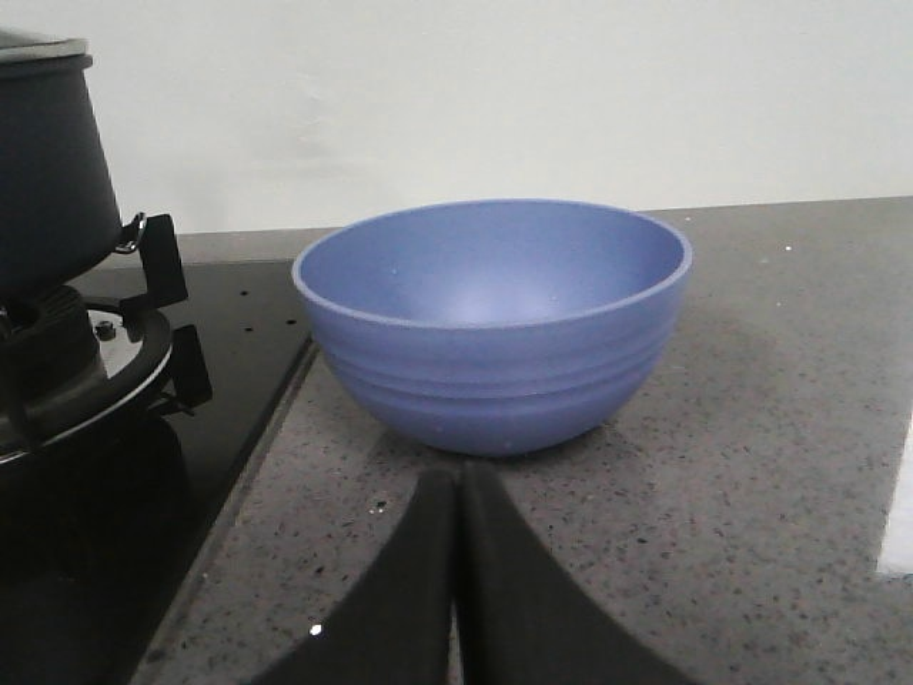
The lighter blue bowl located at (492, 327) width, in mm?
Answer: around 121 mm
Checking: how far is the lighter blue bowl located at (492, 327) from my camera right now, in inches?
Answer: around 7.9 in
